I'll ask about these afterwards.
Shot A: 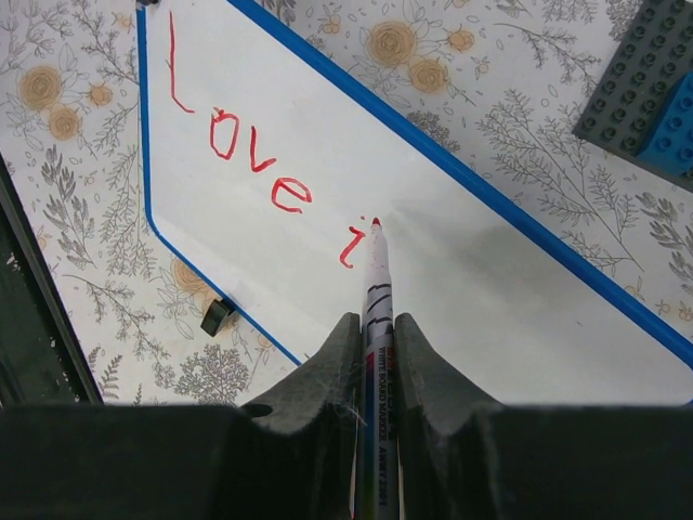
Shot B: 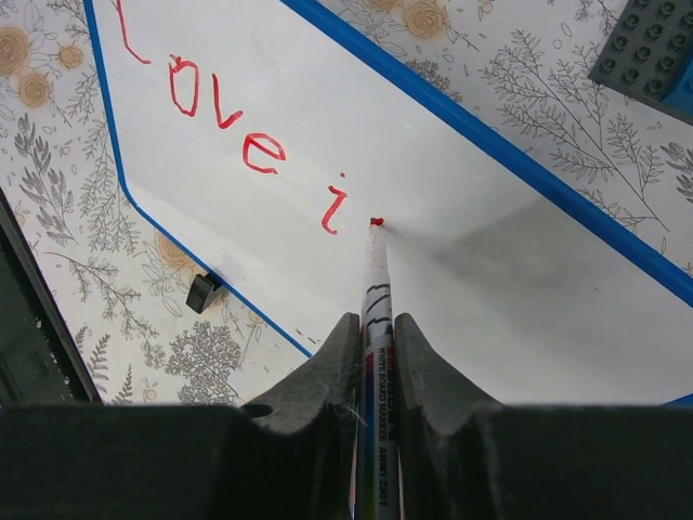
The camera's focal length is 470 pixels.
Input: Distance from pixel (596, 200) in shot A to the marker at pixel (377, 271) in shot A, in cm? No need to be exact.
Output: 26
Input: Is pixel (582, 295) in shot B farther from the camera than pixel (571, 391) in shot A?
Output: no
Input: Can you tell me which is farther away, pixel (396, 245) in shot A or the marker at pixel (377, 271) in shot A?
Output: pixel (396, 245) in shot A
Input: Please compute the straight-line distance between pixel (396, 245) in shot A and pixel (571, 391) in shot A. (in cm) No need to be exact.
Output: 10
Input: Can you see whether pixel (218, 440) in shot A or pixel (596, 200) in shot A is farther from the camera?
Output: pixel (596, 200) in shot A
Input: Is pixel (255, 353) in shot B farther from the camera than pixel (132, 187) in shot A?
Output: no
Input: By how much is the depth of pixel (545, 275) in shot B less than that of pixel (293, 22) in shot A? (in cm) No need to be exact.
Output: 24
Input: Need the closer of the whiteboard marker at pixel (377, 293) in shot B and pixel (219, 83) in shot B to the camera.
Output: whiteboard marker at pixel (377, 293) in shot B
